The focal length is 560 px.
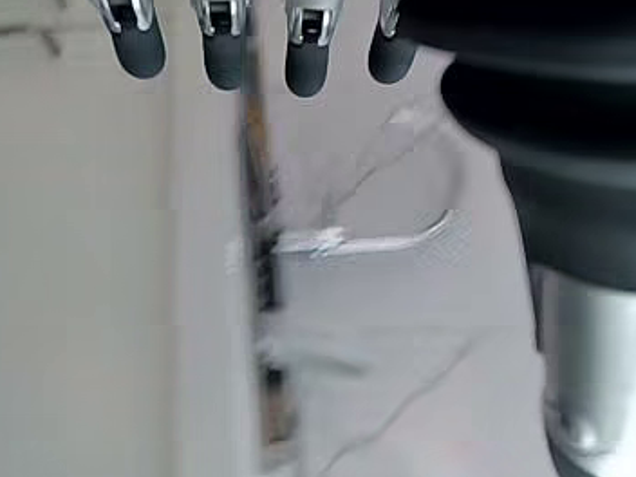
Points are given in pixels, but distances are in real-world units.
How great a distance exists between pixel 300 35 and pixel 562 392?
0.138 meters

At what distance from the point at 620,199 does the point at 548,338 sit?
0.160 ft

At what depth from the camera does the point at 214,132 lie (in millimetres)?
435

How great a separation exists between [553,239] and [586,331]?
2.4 centimetres

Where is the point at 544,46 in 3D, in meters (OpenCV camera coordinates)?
(0.029, -0.025, 0.073)

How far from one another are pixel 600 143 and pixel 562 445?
0.094 m

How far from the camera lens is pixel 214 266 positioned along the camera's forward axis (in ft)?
1.246

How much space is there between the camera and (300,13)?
0.184 meters

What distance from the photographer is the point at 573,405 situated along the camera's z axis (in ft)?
0.440

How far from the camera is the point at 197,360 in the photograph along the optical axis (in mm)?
355

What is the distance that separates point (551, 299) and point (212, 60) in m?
0.145

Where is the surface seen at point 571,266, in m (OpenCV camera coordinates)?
(0.047, 0.005, 0.106)

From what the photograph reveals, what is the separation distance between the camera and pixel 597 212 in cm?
9.4

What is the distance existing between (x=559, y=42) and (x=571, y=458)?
11.4 centimetres

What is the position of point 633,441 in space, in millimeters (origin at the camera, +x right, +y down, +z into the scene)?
(72, 46, 132)

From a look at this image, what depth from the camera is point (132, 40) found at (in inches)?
6.54

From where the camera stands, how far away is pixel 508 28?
0.074 m

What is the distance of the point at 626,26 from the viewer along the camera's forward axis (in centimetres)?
6.7
